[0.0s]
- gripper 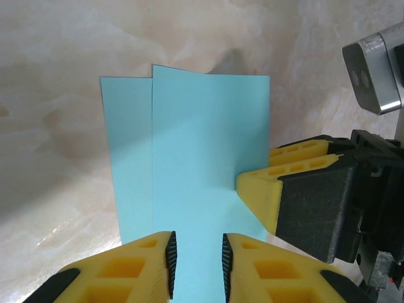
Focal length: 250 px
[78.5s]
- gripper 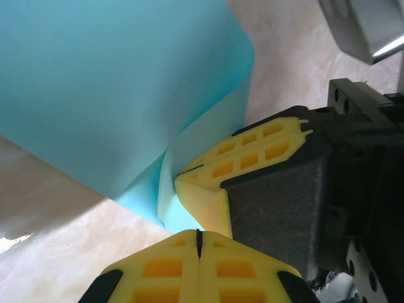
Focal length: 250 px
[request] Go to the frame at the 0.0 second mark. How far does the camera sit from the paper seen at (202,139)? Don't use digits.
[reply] one hundred fifty-eight millimetres
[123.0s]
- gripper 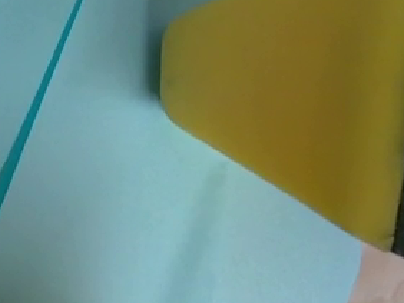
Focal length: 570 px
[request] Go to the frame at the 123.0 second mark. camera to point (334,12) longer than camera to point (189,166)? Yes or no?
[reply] no
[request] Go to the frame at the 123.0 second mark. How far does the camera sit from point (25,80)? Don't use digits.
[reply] seventy-four millimetres
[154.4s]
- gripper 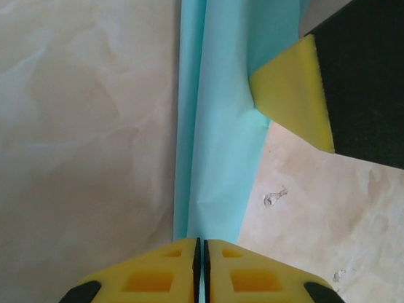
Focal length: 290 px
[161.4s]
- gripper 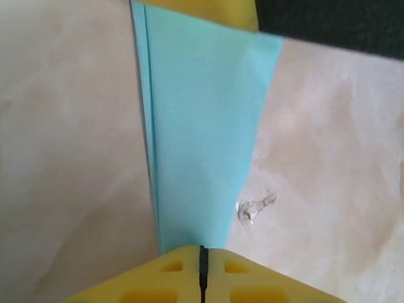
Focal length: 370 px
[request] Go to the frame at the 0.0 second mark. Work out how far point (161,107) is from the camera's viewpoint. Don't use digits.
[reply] one hundred thirty-nine millimetres
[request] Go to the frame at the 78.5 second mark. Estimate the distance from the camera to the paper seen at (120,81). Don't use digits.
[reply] ninety-three millimetres
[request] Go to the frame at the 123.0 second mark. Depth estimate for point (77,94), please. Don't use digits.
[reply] eighty-one millimetres
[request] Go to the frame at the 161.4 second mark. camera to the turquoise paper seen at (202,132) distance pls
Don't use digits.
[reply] ninety-six millimetres
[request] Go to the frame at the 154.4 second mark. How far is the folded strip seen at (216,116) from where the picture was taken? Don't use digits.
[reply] one hundred four millimetres
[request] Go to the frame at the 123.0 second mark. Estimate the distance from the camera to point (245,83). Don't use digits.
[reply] seventy-five millimetres
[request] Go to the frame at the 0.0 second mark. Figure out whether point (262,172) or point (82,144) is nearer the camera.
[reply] point (82,144)
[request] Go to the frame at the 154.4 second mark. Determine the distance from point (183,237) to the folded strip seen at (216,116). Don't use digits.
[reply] forty-six millimetres
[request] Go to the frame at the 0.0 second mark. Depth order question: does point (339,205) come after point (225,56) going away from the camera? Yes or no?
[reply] no
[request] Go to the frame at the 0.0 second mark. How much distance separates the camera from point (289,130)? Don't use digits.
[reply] two hundred twenty-two millimetres
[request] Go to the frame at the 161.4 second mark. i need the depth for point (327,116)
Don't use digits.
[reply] one hundred nineteen millimetres
